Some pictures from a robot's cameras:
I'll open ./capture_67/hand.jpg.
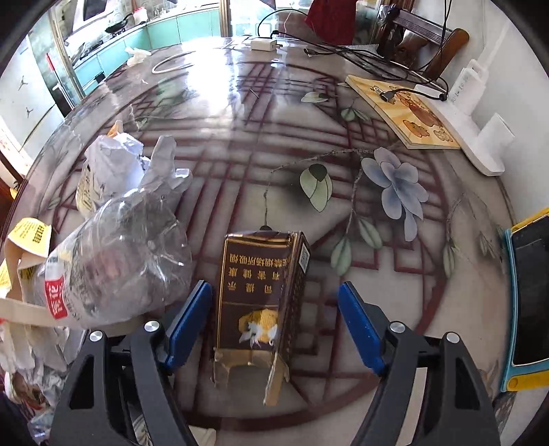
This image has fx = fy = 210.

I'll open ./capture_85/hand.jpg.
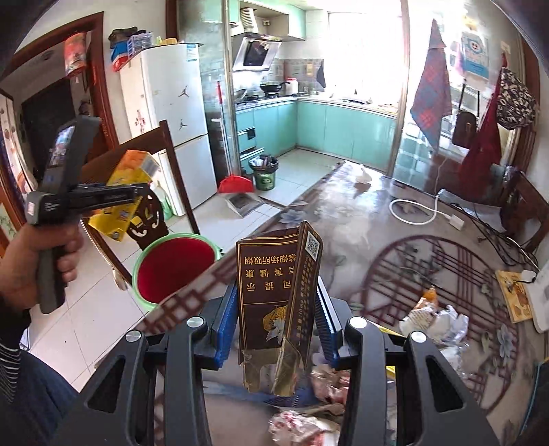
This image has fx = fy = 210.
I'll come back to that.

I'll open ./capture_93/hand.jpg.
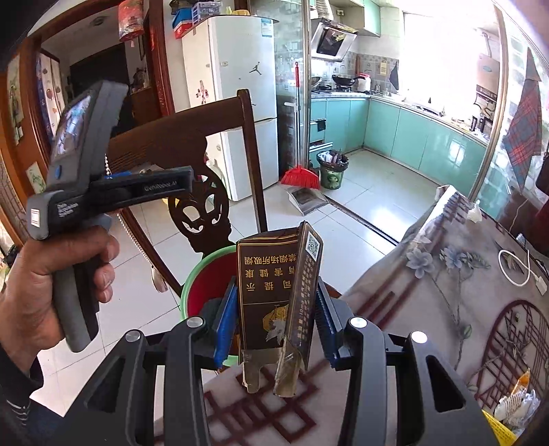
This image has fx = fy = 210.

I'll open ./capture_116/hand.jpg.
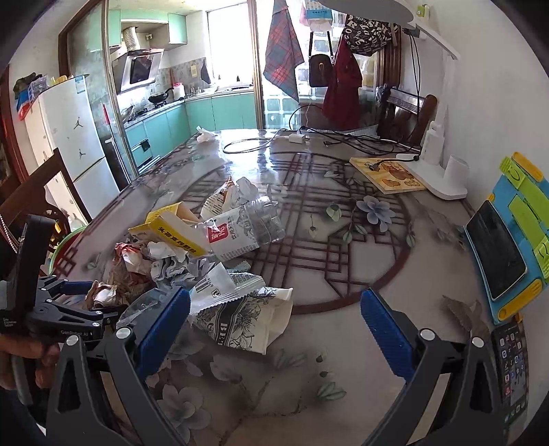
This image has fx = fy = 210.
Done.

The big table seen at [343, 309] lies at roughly 8.3 inches from the camera.
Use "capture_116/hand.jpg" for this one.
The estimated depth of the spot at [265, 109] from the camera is 42.9 inches.
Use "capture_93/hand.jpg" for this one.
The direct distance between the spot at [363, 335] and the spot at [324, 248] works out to 50.5 inches.
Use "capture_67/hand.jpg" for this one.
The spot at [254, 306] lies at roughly 4.1 inches from the camera.
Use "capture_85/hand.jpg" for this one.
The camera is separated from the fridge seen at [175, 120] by 50.6 inches.
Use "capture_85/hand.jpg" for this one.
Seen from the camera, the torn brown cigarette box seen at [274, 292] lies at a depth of 4.3 inches.
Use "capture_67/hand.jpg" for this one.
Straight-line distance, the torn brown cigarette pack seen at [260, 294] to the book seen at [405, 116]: 10.6 inches.
